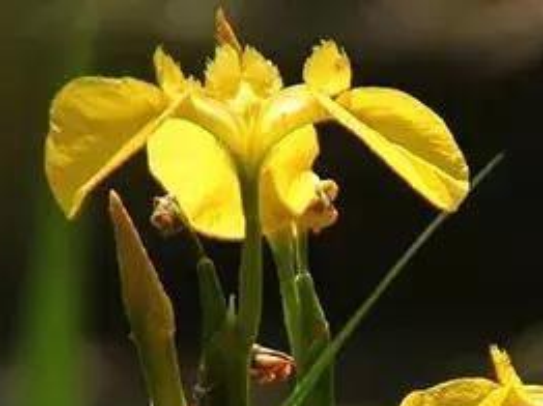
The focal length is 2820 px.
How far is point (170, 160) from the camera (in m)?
0.586
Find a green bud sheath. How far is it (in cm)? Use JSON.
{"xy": [150, 324], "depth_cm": 55.0}
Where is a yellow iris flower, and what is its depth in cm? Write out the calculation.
Location: (243, 137)
Opposite edges: (48, 133), (459, 150)
Apparent size = √((459 - 48)² + (150 - 133)²) = 411 px
Actual size ≈ 8.3 cm
Distance = focal length · actual size / apparent size = 2820 · 8.3 / 411 = 56.9 cm
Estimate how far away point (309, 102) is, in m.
0.570
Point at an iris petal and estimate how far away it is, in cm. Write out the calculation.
Location: (405, 141)
Opposite edges: (347, 92), (467, 191)
Apparent size = √((467 - 347)² + (191 - 92)²) = 156 px
Actual size ≈ 3.2 cm
Distance = focal length · actual size / apparent size = 2820 · 3.2 / 156 = 57.8 cm
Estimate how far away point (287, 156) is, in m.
0.571
